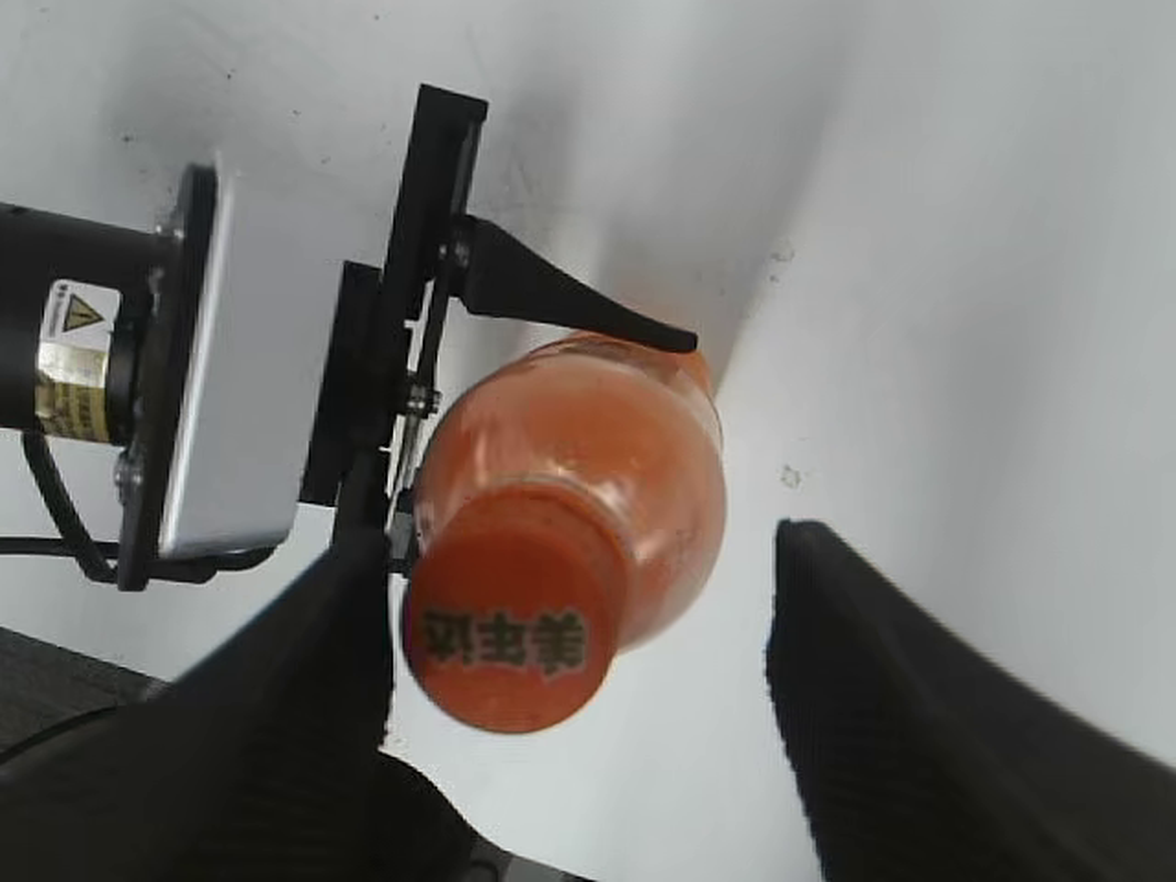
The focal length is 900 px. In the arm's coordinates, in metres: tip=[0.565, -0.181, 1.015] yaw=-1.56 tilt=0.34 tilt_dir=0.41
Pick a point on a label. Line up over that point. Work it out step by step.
Label: at (79, 316)
Going straight down, the gripper lands at: (583, 596)
Error right in the picture ~ -0.129 m
Error up in the picture ~ 0.036 m
Picture right, in the arm's axes = (cos(yaw), sin(yaw)) = (cos(-1.56), sin(-1.56)) = (0.011, -1.000)
Picture up, in the arm's axes = (-sin(yaw), cos(yaw)) = (1.000, 0.011)
Move = error right * picture right + error up * picture up = -0.129 * (0.011, -1.000) + 0.036 * (1.000, 0.011) = (0.035, 0.129) m
Target = tip + move = (0.565, -0.181) + (0.035, 0.129) = (0.600, -0.052) m
Length of the move = sqrt(0.035**2 + 0.129**2) = 0.134 m
Lined up before moving (within 0.02 m)? 0.134 >= 0.02, so no
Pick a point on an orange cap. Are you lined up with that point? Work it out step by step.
Orange cap: at (517, 592)
Going straight down, the gripper lands at: (583, 596)
Error right in the picture ~ -0.008 m
Error up in the picture ~ 0.002 m
Picture right, in the arm's axes = (cos(yaw), sin(yaw)) = (cos(-1.56), sin(-1.56)) = (0.011, -1.000)
Picture up, in the arm's axes = (-sin(yaw), cos(yaw)) = (1.000, 0.011)
Move = error right * picture right + error up * picture up = -0.008 * (0.011, -1.000) + 0.002 * (1.000, 0.011) = (0.002, 0.008) m
Target = tip + move = (0.565, -0.181) + (0.002, 0.008) = (0.567, -0.173) m
Length of the move = sqrt(0.002**2 + 0.008**2) = 0.008 m
Lined up (within 0.02 m)? 0.008 < 0.02, so yes
